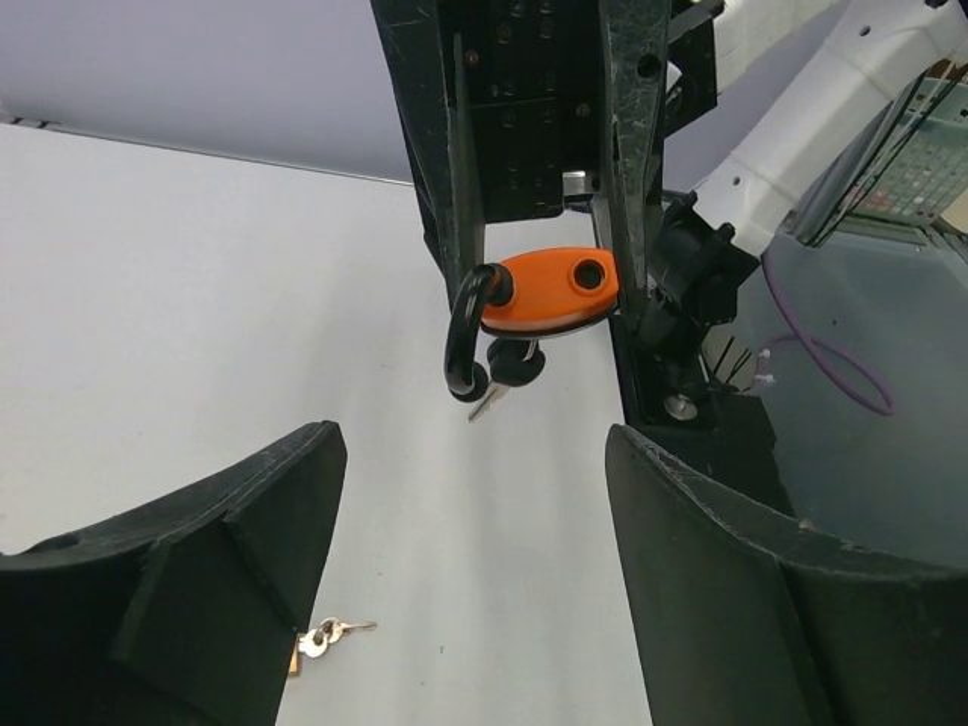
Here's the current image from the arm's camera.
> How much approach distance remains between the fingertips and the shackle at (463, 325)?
1.3 centimeters
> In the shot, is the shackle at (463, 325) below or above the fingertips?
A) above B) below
A
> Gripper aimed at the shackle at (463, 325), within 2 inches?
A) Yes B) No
A
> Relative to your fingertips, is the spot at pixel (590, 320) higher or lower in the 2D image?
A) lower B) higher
B
